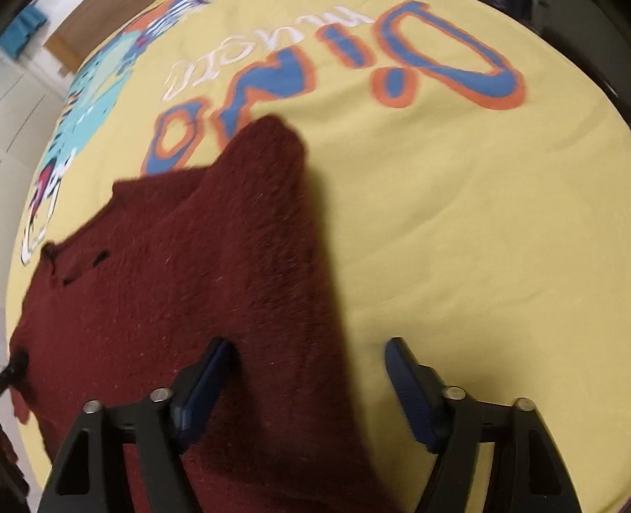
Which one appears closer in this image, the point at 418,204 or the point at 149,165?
the point at 418,204

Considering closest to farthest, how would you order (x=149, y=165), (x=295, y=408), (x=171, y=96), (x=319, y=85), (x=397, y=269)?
(x=295, y=408)
(x=397, y=269)
(x=319, y=85)
(x=149, y=165)
(x=171, y=96)

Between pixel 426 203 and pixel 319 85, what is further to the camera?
pixel 319 85

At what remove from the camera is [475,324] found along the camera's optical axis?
0.101 m

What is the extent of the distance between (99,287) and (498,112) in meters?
0.316

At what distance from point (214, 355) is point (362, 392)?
67 mm

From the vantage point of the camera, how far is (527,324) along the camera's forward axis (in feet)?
0.306

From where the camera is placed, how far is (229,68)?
0.209m

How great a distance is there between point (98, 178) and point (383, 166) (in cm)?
30.5

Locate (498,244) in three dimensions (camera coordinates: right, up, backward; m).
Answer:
(0.092, 0.007, -0.107)

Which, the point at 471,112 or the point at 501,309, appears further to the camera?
the point at 471,112

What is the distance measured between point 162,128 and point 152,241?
0.460 ft

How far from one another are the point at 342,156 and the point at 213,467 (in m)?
0.185

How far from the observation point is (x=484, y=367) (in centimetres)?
9.4

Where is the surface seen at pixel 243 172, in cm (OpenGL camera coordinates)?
(-3.2, 3.7, -10.9)

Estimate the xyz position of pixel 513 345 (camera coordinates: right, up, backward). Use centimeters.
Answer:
(9.5, -4.1, -9.3)

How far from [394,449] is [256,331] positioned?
8.6cm

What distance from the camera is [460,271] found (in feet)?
0.359

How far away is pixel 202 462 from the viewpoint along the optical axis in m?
0.096

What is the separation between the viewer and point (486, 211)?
4.45 inches

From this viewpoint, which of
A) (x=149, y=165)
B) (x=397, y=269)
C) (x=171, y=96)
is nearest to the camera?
(x=397, y=269)

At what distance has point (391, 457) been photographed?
92mm

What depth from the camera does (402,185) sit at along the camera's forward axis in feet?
0.418
